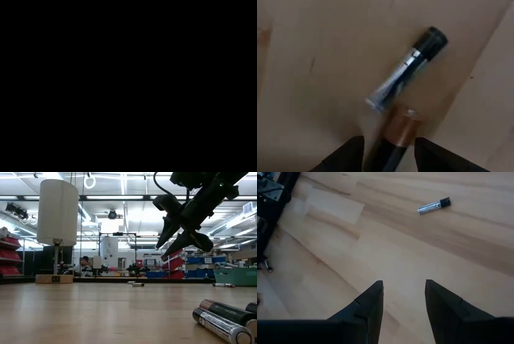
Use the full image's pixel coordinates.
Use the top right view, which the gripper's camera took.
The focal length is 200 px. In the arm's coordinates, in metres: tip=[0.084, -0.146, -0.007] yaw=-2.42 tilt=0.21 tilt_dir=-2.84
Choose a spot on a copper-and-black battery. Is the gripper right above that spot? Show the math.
Copper-and-black battery: pixel (390, 151)
Where the gripper would land: (387, 145)
Offset right in the picture ≈ 0.000 m
Offset up in the picture ≈ 0.000 m
Picture right, in the arm's axes = (cos(yaw), sin(yaw)) = (cos(-2.42), sin(-2.42)) = (-0.751, -0.661)
Picture up, in the arm's axes = (-sin(yaw), cos(yaw)) = (0.661, -0.751)
Move = offset right * picture right + offset up * picture up = 0.000 * (-0.751, -0.661) + 0.000 * (0.661, -0.751) = (0.000, 0.000) m
Goal = tip + move = (0.084, -0.146) + (0.000, 0.000) = (0.084, -0.146) m
Length of the move = sqrt(0.000^2 + 0.000^2) = 0.000 m
Lined up (within 0.02 m)? 0.000 < 0.02, so yes
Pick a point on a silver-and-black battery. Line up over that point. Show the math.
Silver-and-black battery: pixel (408, 68)
Where the gripper would land: (387, 145)
Offset right in the picture ≈ 0.007 m
Offset up in the picture ≈ 0.043 m
Picture right, in the arm's axes = (cos(yaw), sin(yaw)) = (cos(-2.42), sin(-2.42)) = (-0.751, -0.661)
Picture up, in the arm's axes = (-sin(yaw), cos(yaw)) = (0.661, -0.751)
Move = offset right * picture right + offset up * picture up = 0.007 * (-0.751, -0.661) + 0.043 * (0.661, -0.751) = (0.023, -0.037) m
Goal = tip + move = (0.084, -0.146) + (0.023, -0.037) = (0.107, -0.183) m
Length of the move = sqrt(0.023^2 + (-0.037)^2) = 0.044 m
Lined up already (within 0.02 m)? 0.044 >= 0.02, so no
